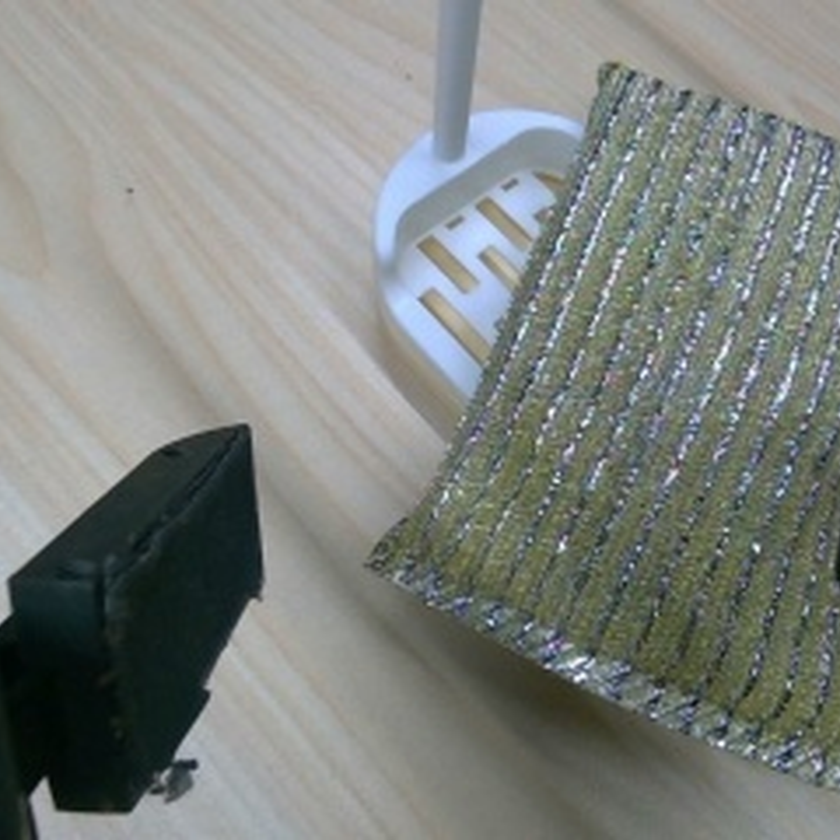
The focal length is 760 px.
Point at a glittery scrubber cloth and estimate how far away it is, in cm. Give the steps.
Location: (736, 323)
Endpoints: (604, 695), (836, 140)
Apparent size = √((836 − 604)² + (695 − 140)²) = 602 px
Real size ≈ 11.9 cm
Depth = focal length × real size / apparent size = 760 × 11.9 / 602 = 15.0 cm
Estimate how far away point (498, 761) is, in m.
0.15
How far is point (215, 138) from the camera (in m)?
0.20
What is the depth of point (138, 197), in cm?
19.2
